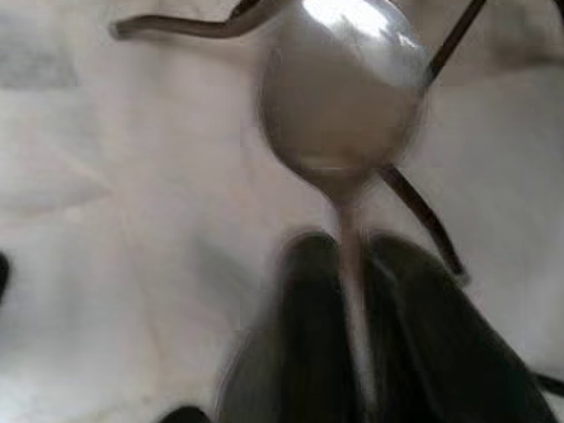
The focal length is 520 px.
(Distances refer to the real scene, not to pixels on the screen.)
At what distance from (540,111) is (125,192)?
71.1 centimetres

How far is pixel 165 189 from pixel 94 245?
0.400 feet

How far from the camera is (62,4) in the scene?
0.796 meters

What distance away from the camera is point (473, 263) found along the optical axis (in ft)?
2.633

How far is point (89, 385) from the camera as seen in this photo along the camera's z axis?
61.8 centimetres

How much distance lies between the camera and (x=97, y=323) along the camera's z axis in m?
0.643

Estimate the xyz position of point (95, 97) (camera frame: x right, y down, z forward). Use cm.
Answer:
(-27.6, -16.9, 74.6)

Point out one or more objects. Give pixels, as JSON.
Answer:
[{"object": "polished metal spoon", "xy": [342, 84]}]

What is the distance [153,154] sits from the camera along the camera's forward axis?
2.382ft

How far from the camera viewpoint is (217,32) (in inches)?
24.43

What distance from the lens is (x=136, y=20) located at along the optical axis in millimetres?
715

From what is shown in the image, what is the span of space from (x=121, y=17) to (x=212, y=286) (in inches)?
17.99

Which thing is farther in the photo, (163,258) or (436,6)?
(436,6)

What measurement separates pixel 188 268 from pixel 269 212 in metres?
0.138

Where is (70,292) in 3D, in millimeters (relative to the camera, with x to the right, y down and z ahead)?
(-276, 106, 651)

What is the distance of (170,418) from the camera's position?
0.612 metres

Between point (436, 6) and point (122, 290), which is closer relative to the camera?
point (122, 290)

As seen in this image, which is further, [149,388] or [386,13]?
[149,388]
